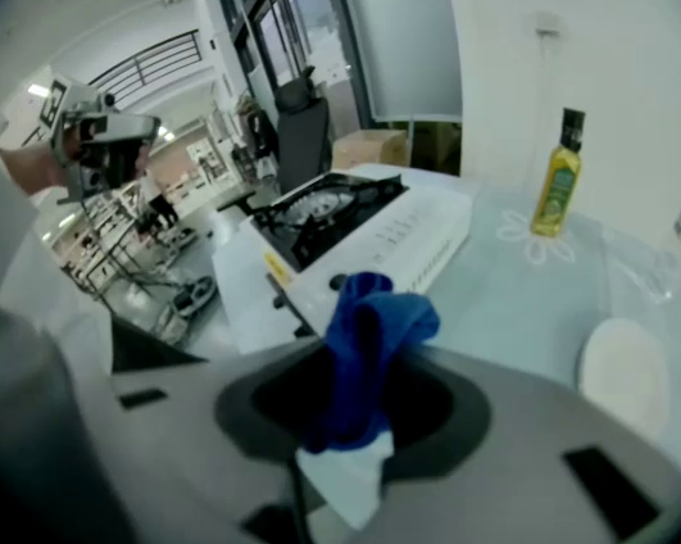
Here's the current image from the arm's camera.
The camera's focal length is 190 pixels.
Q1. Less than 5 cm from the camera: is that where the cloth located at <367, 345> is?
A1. no

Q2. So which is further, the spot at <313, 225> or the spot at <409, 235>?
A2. the spot at <313, 225>

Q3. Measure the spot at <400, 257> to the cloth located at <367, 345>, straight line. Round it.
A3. 11 cm

